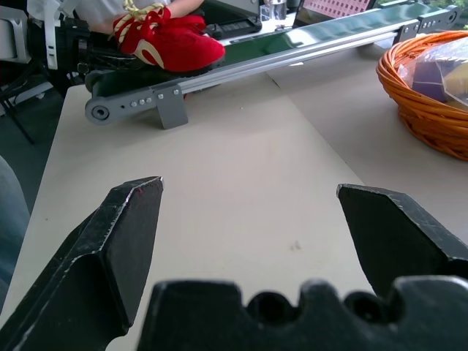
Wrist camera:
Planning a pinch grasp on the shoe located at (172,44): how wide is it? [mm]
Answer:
65 millimetres or so.
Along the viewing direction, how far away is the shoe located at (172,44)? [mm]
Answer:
370 millimetres or so.
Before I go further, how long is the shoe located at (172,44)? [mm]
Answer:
It measures roughly 147 millimetres.
